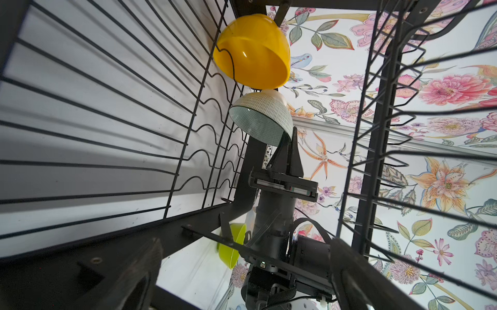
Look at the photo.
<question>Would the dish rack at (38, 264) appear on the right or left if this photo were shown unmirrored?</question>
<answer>left</answer>
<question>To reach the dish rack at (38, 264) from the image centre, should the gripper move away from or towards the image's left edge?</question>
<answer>towards</answer>
